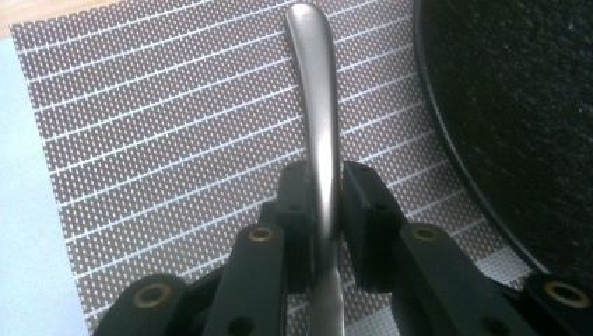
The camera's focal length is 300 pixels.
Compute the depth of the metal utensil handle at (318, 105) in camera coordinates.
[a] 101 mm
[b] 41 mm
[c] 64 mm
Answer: [a] 101 mm
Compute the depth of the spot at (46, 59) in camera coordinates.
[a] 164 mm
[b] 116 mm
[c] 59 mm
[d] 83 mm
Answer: [b] 116 mm
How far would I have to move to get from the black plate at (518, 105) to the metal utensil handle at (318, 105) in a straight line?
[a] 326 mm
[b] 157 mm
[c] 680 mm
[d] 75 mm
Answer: [d] 75 mm
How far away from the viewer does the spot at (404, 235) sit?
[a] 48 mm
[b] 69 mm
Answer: [b] 69 mm
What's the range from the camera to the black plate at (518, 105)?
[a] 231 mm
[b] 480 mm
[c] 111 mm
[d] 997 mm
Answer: [c] 111 mm
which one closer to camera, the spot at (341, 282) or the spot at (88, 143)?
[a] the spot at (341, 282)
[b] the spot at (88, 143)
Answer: [a] the spot at (341, 282)
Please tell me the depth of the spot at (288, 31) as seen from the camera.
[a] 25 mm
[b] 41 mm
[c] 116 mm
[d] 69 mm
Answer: [c] 116 mm
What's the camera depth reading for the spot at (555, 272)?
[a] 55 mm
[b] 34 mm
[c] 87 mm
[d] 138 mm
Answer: [c] 87 mm
